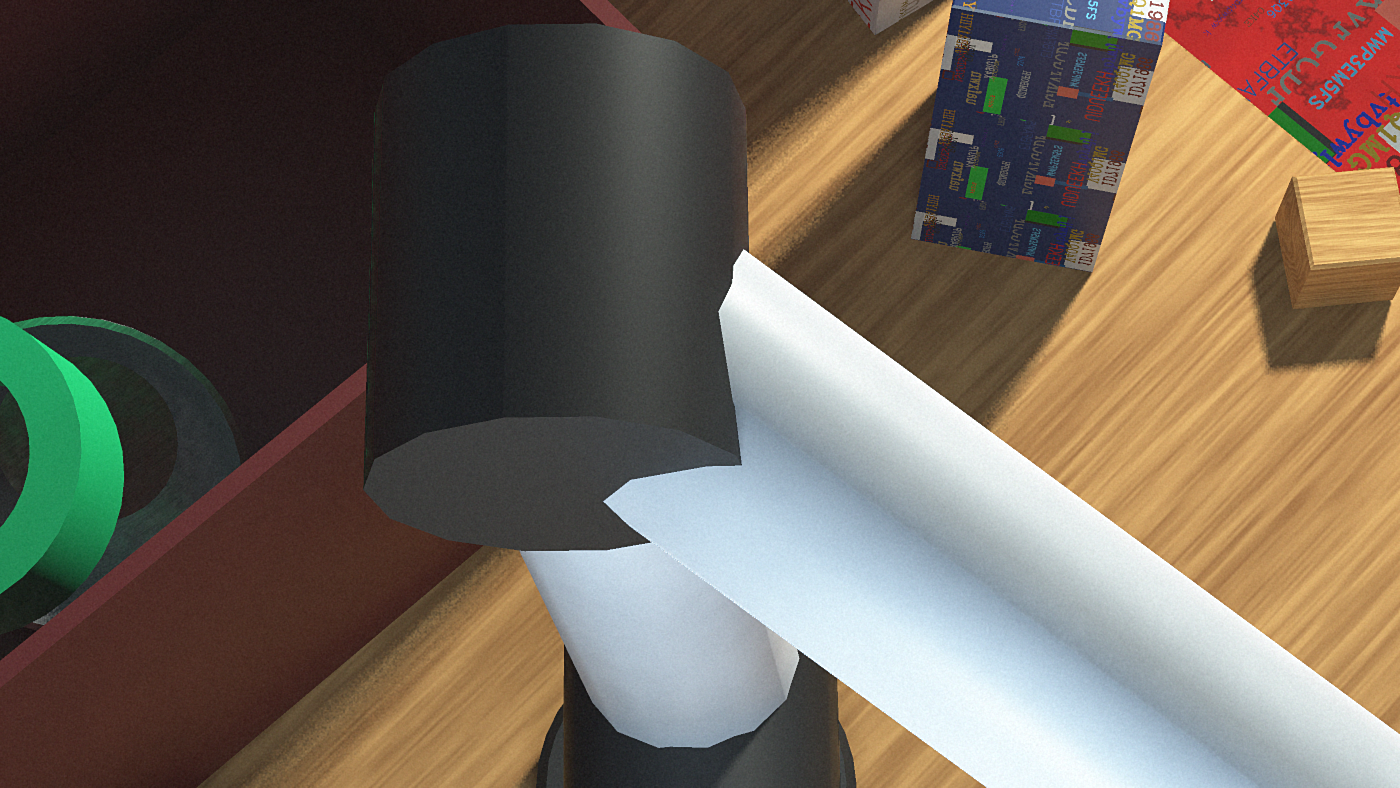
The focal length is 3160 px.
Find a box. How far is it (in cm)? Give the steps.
Position in the image: (1035, 124)
Edges: (935, 102), (1133, 136)
Size in pixels = √((1133 − 935)² + (136 − 102)²) = 201 px
Actual size ≈ 7.5 cm
Distance = focal length × actual size / size in pixels = 3160 × 7.5 / 201 = 117.9 cm
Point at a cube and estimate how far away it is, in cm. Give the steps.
Position in the image: (1341, 237)
Edges: (1334, 172), (1346, 303)
Size in pixels = √((1346 − 1334)² + (303 − 172)²) = 132 px
Actual size ≈ 5.5 cm
Distance = focal length × actual size / size in pixels = 3160 × 5.5 / 132 = 131.7 cm
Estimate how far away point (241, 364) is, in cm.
126.3
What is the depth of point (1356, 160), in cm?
210.3
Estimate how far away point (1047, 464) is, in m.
1.25
